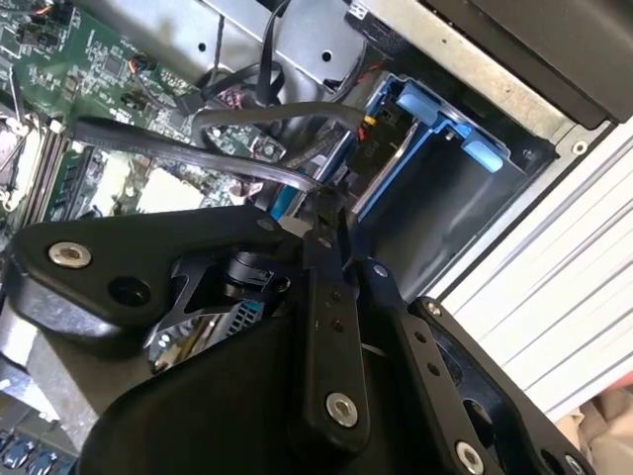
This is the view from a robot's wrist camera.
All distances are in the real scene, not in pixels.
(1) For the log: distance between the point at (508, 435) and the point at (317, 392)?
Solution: 49 millimetres
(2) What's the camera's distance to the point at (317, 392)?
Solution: 65 millimetres
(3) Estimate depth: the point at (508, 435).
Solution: 84 millimetres
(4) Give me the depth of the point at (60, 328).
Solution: 65 millimetres
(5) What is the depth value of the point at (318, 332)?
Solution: 78 millimetres
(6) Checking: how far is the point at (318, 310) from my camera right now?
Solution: 84 millimetres
